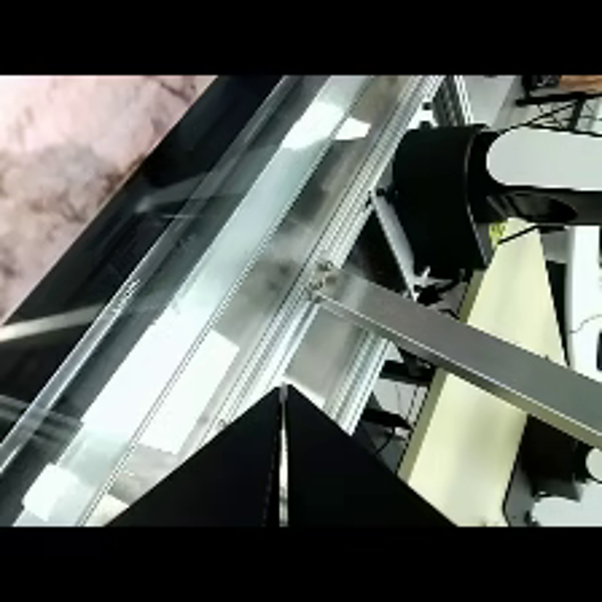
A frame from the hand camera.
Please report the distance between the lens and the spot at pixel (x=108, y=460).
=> 14.4 centimetres
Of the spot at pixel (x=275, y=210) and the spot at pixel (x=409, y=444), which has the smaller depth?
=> The spot at pixel (x=275, y=210)
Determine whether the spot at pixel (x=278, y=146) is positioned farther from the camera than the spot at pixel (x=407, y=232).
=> No
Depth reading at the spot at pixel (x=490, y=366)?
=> 40.0 centimetres
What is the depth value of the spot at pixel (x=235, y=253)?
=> 45.5 centimetres
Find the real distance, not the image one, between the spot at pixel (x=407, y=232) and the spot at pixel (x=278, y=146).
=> 19.0 centimetres
